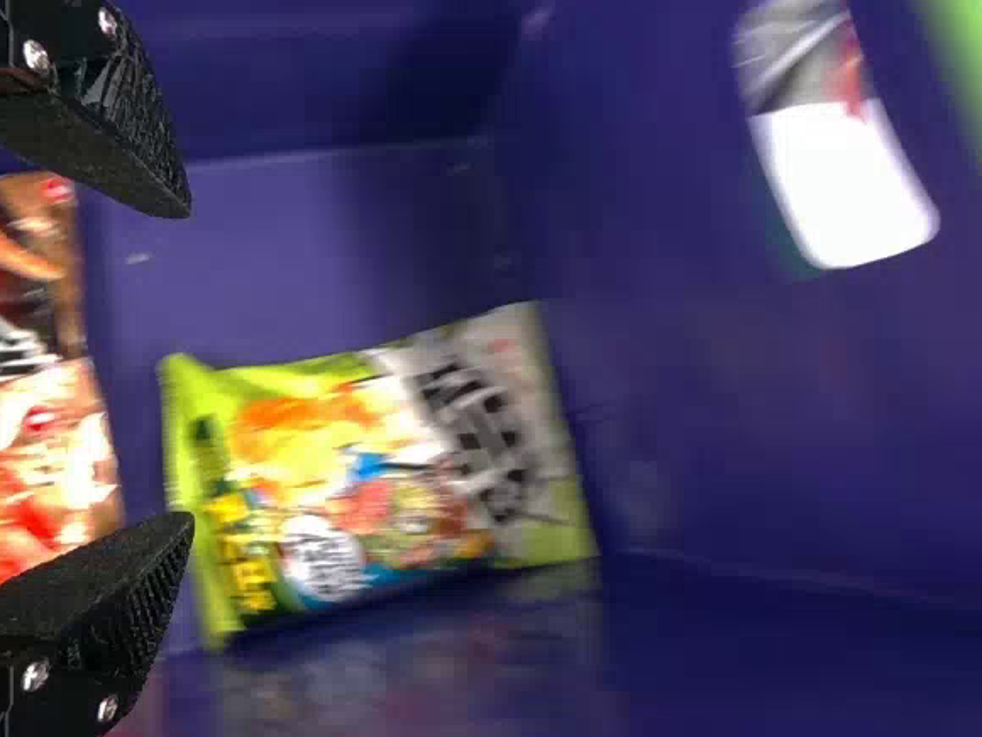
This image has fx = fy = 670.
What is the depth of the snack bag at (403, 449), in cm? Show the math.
Physical size ≈ 22.7 cm
Edges: (173, 506), (558, 412)
Size in the image = sqrt((558 - 173)^2 + (506 - 412)^2) = 396 px
Depth = focal length * physical size / size in the image = 670 * 22.7 / 396 = 38.4 cm
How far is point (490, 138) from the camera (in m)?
0.466
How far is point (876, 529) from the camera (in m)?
0.230
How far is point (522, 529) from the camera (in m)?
0.382
